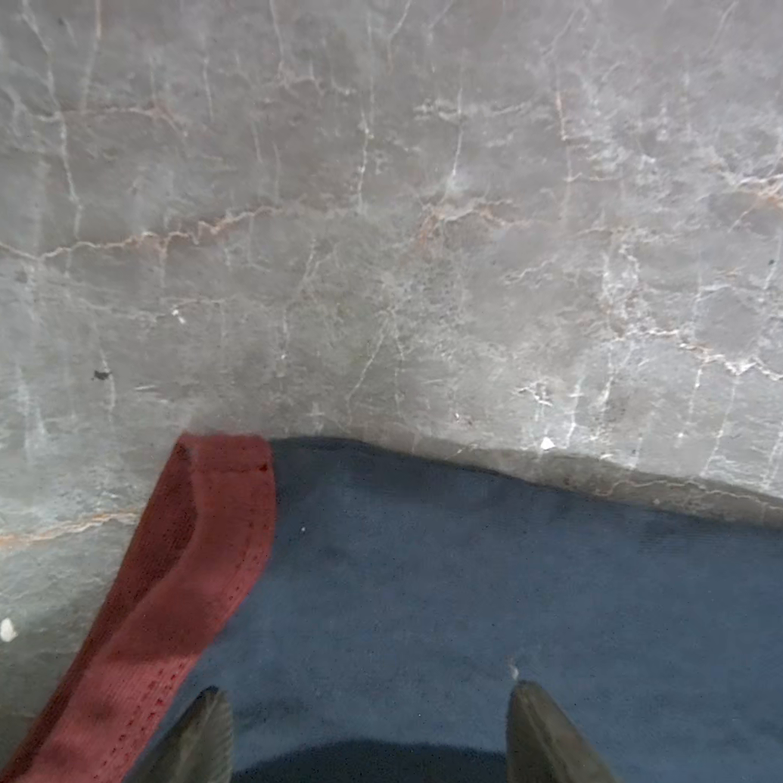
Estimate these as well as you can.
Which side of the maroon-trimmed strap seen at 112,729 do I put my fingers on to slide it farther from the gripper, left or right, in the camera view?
right

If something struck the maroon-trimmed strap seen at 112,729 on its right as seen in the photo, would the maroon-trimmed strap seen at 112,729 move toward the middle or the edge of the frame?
the edge

